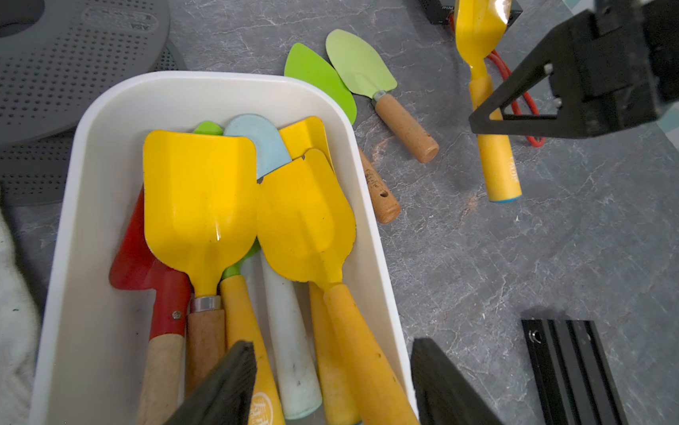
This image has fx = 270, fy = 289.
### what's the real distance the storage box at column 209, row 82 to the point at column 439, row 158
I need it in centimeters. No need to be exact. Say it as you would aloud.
Twenty-three centimetres

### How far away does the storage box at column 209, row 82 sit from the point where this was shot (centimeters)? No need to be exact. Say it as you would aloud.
Seventeen centimetres

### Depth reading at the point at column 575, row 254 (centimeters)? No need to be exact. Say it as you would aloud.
Thirty centimetres

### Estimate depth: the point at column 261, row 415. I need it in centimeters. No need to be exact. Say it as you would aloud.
Fifteen centimetres

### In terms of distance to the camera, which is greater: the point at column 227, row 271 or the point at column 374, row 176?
The point at column 374, row 176

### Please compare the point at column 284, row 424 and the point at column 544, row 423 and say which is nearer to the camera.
The point at column 284, row 424

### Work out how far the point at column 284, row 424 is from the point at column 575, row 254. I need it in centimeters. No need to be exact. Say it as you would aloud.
Thirty-three centimetres

